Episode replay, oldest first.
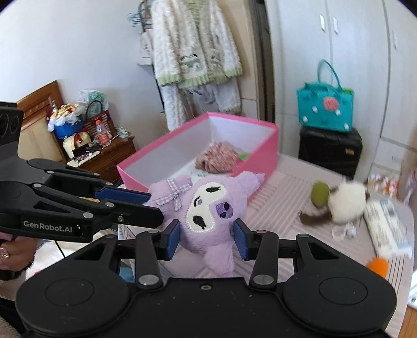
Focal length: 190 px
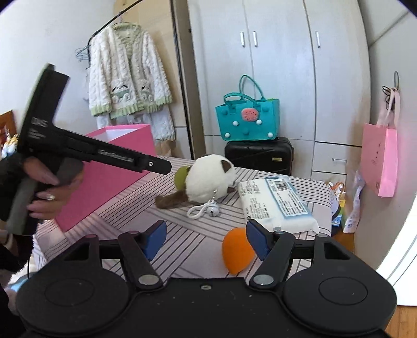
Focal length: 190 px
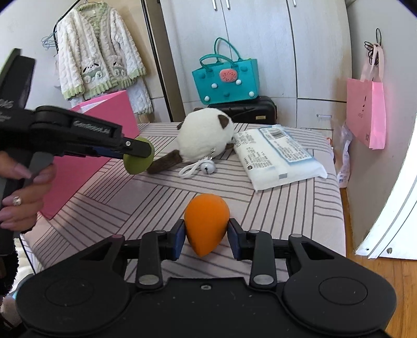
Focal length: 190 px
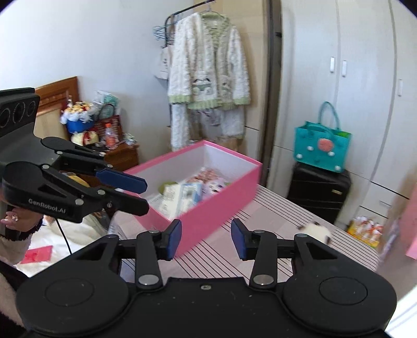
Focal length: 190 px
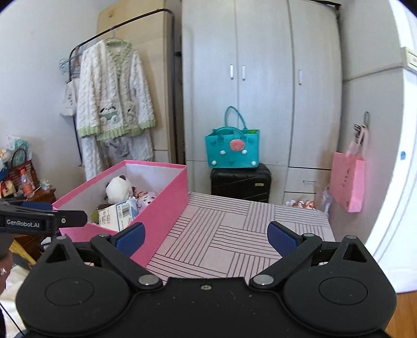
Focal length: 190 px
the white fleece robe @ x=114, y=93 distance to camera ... 999 mm
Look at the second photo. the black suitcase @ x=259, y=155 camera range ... 941 mm
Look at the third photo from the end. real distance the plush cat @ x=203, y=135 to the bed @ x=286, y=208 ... 139 mm
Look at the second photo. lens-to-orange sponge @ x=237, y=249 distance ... 193 mm
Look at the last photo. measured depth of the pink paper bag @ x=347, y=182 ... 798 mm
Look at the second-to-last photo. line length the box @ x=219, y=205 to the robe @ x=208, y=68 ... 961 mm
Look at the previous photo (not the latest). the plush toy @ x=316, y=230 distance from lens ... 336 mm
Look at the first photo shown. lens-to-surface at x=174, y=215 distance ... 160 mm
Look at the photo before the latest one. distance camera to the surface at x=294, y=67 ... 923 mm
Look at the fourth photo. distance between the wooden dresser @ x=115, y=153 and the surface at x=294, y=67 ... 1247 mm
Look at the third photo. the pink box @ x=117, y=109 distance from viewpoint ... 350 mm
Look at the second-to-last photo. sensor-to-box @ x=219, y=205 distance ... 395 mm
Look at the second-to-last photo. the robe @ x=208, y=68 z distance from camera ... 1026 mm
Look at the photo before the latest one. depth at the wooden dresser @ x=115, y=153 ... 1169 mm
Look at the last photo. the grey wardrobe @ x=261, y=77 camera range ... 1038 mm
